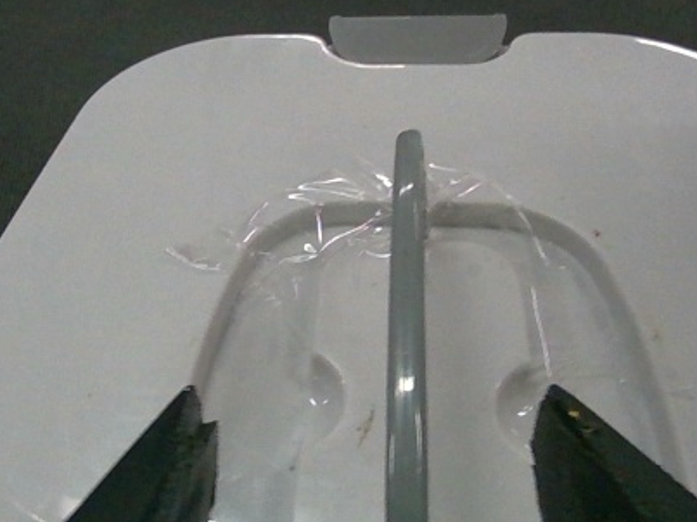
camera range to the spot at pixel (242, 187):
7.4 in.
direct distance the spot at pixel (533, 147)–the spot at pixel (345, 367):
3.1 in.
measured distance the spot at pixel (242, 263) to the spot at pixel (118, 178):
2.0 in.
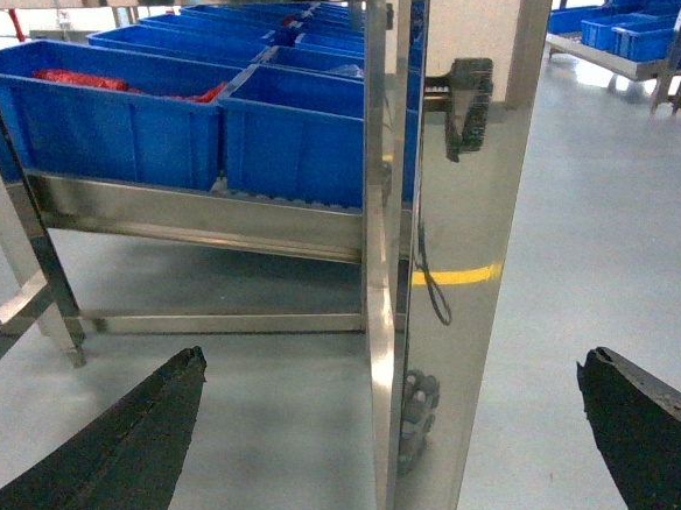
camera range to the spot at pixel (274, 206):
33.2 in.
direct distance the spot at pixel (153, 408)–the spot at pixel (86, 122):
34.4 in.
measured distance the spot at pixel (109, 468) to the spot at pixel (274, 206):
30.9 in.
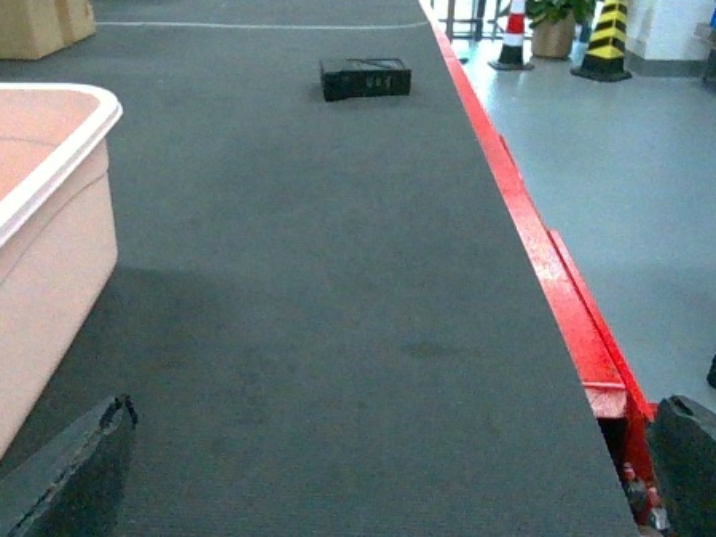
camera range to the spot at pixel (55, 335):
15.6 in.
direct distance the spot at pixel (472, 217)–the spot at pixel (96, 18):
51.1 in.
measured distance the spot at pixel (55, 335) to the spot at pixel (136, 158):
16.0 in.
